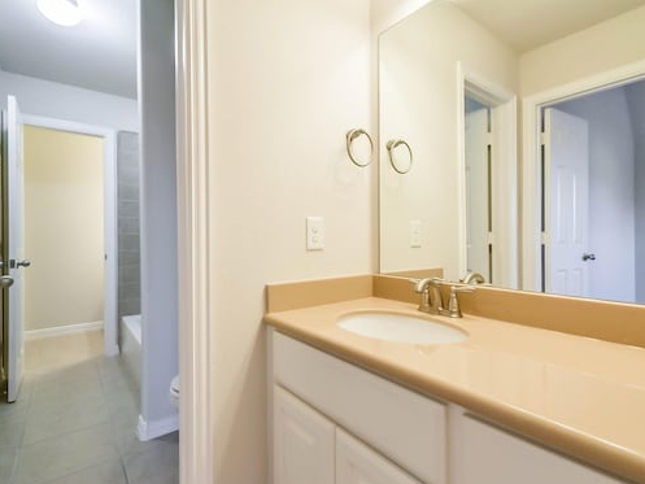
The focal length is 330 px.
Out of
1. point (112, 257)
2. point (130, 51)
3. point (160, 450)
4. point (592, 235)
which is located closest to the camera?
point (592, 235)

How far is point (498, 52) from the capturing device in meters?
1.08

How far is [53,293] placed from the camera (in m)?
3.34

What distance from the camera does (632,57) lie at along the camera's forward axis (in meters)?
0.83

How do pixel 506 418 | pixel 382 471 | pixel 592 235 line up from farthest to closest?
pixel 592 235
pixel 382 471
pixel 506 418

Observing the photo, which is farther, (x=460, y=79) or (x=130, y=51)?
(x=130, y=51)

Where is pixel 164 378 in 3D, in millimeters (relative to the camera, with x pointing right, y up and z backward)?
(-869, -740, -1755)

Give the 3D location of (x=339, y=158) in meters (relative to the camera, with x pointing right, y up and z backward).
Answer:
(0.06, 0.32, -1.24)

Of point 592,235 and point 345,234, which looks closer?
point 592,235

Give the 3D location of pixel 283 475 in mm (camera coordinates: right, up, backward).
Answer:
(-118, -679, -965)

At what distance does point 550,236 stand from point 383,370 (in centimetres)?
69

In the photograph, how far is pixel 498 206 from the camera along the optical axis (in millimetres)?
1129

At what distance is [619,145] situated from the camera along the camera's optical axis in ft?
2.82

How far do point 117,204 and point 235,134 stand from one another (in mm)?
2410

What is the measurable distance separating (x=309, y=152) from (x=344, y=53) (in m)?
0.45

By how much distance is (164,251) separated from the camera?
171 centimetres

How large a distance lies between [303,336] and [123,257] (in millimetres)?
2674

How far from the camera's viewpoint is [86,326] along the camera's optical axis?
352cm

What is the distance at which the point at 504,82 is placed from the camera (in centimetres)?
108

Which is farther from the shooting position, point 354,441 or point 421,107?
point 421,107

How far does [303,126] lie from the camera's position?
3.71 feet

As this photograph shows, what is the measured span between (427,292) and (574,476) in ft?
2.24

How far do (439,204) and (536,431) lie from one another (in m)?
0.94
